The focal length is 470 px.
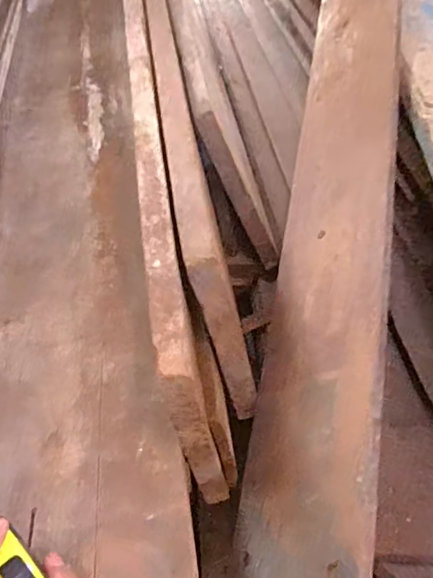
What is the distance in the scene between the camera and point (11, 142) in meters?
0.914

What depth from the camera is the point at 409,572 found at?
0.575 meters

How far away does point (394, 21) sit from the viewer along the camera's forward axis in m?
0.892

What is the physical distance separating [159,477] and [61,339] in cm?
22.8

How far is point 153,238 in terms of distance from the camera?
50.5 centimetres

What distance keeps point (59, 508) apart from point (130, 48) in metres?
0.694

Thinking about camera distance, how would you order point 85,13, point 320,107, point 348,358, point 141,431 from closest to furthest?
point 141,431, point 348,358, point 320,107, point 85,13

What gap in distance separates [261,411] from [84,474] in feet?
0.836

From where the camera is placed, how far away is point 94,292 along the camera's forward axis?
2.080 feet

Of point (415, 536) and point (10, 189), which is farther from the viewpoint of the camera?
point (10, 189)

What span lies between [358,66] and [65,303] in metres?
0.641

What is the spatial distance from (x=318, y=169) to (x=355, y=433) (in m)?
0.478

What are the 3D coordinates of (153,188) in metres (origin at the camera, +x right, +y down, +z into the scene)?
(-0.072, -0.102, 0.563)

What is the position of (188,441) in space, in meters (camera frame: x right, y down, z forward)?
(-0.028, 0.155, 0.454)

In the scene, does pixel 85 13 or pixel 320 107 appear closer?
pixel 320 107

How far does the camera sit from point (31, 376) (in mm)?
535

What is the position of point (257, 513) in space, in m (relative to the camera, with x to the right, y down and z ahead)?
(0.048, 0.263, 0.512)

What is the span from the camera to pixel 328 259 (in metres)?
0.676

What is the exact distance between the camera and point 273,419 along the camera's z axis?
1.909 feet

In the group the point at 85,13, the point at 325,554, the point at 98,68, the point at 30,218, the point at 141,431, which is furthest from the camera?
the point at 85,13

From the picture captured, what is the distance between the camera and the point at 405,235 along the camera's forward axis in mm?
938

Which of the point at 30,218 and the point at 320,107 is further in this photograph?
the point at 320,107

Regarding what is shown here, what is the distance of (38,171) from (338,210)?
0.494 m
